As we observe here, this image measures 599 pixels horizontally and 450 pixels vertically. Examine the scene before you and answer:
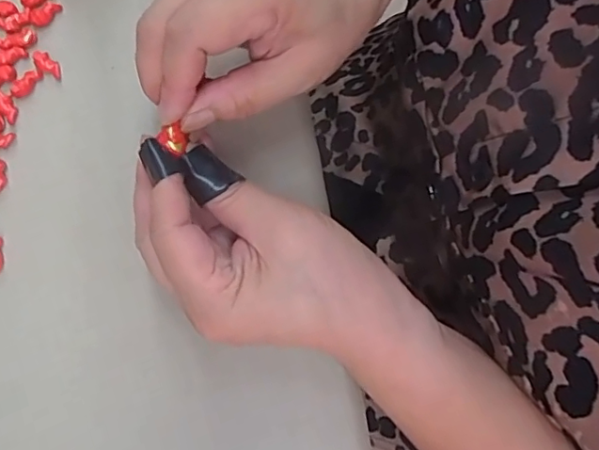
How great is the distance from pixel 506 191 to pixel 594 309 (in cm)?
5.1

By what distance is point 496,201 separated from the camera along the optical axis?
23.6 centimetres

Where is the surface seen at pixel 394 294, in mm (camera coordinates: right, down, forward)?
(38, 28, 241)

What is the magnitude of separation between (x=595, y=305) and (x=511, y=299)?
3.3 cm

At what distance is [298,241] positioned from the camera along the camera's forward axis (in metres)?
0.219

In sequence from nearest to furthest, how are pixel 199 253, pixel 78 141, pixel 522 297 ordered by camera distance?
pixel 199 253, pixel 522 297, pixel 78 141

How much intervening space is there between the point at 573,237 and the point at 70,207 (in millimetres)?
213

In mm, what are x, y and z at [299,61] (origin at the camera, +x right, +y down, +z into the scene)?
(-1, -68, 227)

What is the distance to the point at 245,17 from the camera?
0.198 metres

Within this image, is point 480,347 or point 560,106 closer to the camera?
point 560,106

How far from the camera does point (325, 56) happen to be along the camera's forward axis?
9.09 inches

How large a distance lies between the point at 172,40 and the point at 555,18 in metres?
0.146

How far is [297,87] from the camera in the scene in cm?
23.4

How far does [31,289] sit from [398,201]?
234 millimetres

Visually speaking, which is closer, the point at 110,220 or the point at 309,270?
the point at 309,270

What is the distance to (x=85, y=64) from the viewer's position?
276 mm

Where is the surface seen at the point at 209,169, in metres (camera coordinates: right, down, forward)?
(-0.039, -0.023, 0.226)

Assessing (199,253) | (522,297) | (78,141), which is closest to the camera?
(199,253)

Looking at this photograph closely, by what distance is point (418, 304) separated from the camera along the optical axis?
24.5cm

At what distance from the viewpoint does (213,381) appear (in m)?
0.264

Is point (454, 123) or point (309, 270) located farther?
point (454, 123)

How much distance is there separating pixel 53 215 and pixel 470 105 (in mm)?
201

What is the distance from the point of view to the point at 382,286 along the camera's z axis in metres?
0.236
